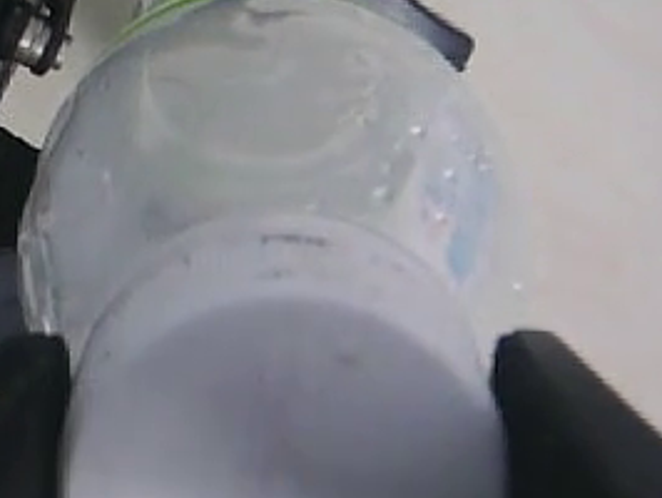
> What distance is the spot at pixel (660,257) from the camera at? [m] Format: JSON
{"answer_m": 0.335}
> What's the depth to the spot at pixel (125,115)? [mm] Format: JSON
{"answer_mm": 157}
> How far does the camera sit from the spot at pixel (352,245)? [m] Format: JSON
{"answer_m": 0.114}
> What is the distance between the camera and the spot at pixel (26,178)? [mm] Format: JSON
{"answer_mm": 233}
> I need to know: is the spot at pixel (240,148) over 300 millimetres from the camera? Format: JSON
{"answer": false}
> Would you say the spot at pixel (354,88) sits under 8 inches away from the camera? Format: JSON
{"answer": true}
